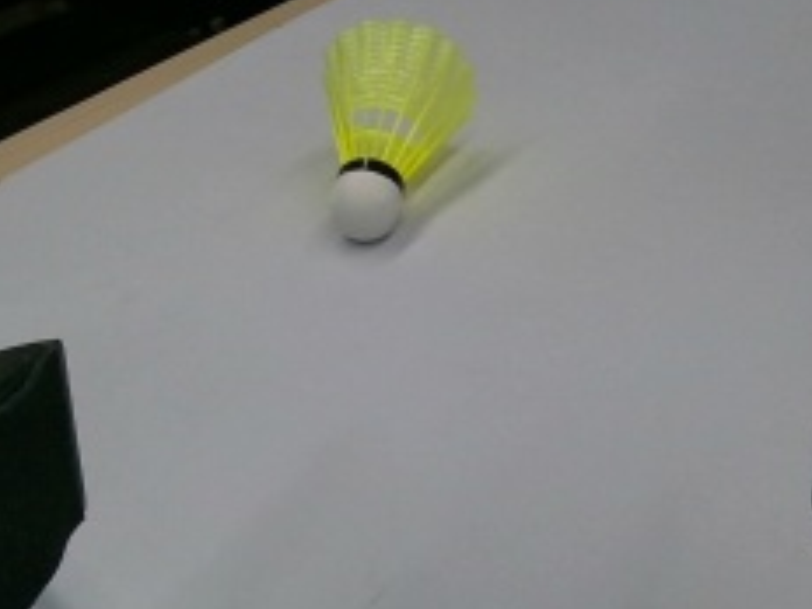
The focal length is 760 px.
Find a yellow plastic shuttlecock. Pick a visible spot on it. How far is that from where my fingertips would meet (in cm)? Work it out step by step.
Where the fingertips would meet: pixel (463, 377), depth ≈ 11.2 cm
Yellow plastic shuttlecock: pixel (397, 71), depth ≈ 29.0 cm
Ahead = object depth - fingertip depth = 29.0 - 11.2 = 17.8 cm
Right of the fingertips ≈ -0.9 cm
Down from the fingertips ≈ -11.4 cm
Straight-line distance = √(ahead² + right² + down²) = √(17.8² + (-0.9)² + (-11.4)²) = 21.2 cm
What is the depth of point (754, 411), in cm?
20.7
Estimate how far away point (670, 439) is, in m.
0.203
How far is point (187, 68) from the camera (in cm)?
51.5
